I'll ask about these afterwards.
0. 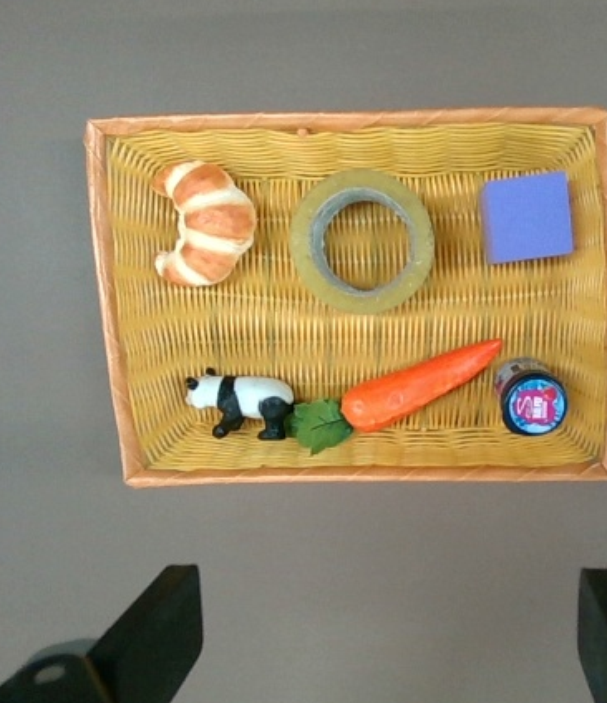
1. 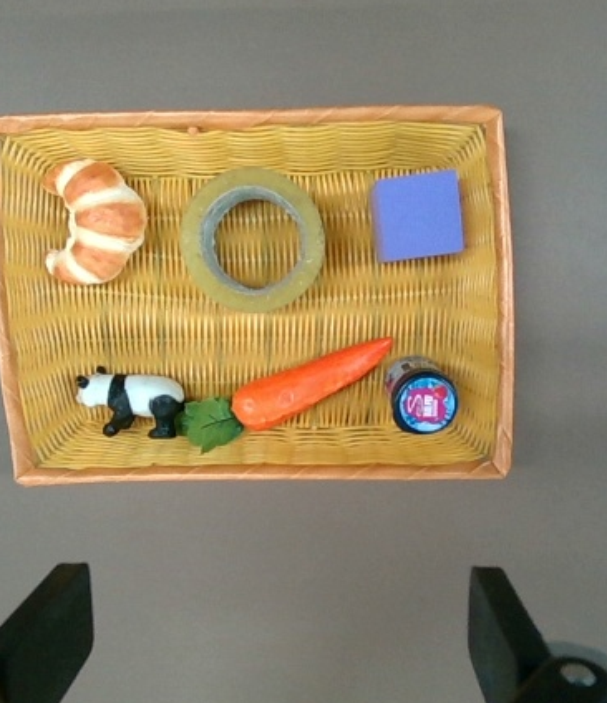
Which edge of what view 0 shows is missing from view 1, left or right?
Left.
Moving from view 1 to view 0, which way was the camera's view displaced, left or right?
Left.
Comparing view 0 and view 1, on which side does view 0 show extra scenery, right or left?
Left.
